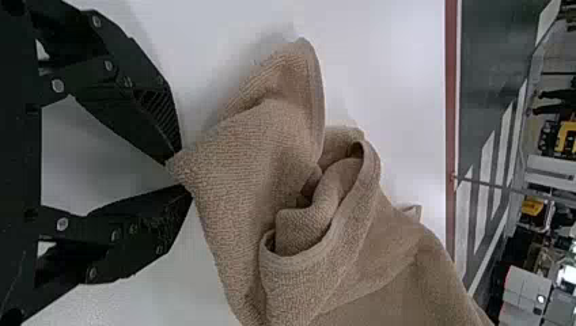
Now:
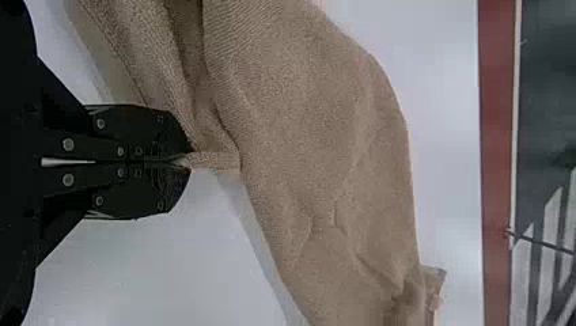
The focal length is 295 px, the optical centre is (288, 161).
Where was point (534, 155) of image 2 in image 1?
[473, 104]
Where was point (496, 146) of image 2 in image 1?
hidden
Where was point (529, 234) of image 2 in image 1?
[469, 175]
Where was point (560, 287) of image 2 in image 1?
[492, 216]
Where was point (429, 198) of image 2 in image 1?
[402, 167]
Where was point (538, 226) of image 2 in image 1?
[476, 167]
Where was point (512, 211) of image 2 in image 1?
[456, 157]
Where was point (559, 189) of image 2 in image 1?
[492, 132]
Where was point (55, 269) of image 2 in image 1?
out of view
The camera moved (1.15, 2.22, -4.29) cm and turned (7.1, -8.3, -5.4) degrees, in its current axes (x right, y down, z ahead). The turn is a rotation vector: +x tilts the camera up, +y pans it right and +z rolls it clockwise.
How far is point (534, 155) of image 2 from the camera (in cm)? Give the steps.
In image 1: (473, 104)
Lens distortion: small
Without the rotation = (473, 104) rotated by (-7.1, 8.3, 5.4) degrees = (539, 158)
Disparity in x = 539 - 534 = 5 px, too small to triangulate
Depth by eye ≈ 312.2 cm
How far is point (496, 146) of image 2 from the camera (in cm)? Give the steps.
In image 1: hidden, so can't triangulate
Depth by eye ≈ 250.2 cm
